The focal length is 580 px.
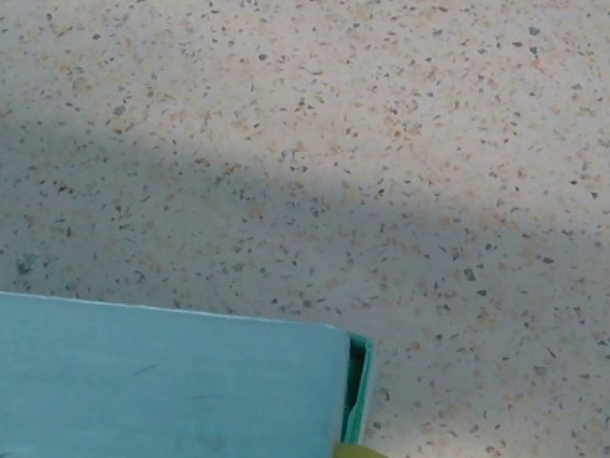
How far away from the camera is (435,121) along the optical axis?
225 millimetres

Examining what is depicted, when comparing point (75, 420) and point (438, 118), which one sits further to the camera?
point (438, 118)

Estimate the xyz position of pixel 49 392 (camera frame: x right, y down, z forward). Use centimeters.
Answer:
(-3.7, 2.4, 8.3)

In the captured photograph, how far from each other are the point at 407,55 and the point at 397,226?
73 mm

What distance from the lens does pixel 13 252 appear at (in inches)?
8.87

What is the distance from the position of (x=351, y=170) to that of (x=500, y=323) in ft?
0.257

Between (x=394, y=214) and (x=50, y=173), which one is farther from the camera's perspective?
(x=50, y=173)

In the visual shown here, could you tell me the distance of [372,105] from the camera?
0.230 metres

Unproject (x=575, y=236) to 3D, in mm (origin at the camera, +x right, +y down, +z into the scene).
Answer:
(97, 3, 205)

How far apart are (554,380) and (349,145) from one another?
4.45 inches

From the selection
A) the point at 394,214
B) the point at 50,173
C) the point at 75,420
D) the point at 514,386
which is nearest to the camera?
the point at 75,420

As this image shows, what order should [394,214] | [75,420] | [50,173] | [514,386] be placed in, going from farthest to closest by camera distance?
[50,173], [394,214], [514,386], [75,420]

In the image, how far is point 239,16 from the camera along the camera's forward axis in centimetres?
25.0

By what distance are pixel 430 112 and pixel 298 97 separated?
5.3cm

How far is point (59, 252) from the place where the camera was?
8.79 inches

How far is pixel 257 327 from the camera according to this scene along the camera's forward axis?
96 millimetres

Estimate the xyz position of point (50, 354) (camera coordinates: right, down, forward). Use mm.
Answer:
(-40, 20, 90)

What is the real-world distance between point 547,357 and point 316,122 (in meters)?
0.122

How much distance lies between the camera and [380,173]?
8.67 inches

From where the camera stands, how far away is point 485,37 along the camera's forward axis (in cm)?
23.5

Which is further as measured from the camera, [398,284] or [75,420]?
[398,284]

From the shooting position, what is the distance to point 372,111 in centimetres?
22.9

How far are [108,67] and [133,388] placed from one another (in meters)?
0.197
